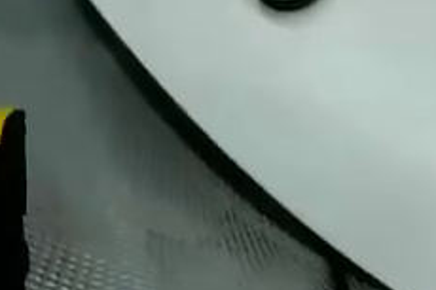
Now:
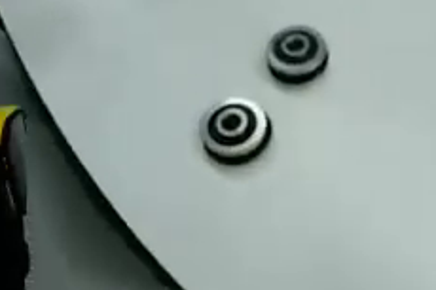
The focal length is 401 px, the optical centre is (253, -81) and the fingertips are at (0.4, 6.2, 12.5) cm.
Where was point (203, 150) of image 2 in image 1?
out of view
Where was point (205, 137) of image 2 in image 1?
out of view
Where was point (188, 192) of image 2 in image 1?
[239, 49]
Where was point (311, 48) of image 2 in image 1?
out of view
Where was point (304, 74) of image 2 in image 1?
out of view
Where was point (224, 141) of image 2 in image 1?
out of view
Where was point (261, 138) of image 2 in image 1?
out of view
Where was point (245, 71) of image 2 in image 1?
out of view
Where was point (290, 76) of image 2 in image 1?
out of view
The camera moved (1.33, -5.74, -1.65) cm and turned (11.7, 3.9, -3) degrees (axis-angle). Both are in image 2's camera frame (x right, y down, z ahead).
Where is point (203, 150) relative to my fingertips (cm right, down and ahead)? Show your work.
Same point in image 1: out of view, so can't triangulate
Depth by eye: about 22.6 cm
Right of the camera: about -3.2 cm
Down from the camera: about 14.9 cm
Offset = (right, down, depth) - fingertips = (-3.2, 14.9, 22.6) - (0.4, 6.2, 12.5) = (-3.6, 8.7, 10.1) cm
Between the fingers? no
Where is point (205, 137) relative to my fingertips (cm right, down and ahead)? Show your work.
Same point in image 1: out of view, so can't triangulate
Depth by eye: about 21.8 cm
Right of the camera: about -2.9 cm
Down from the camera: about 13.3 cm
Offset = (right, down, depth) - fingertips = (-2.9, 13.3, 21.8) - (0.4, 6.2, 12.5) = (-3.3, 7.1, 9.3) cm
Between the fingers? no
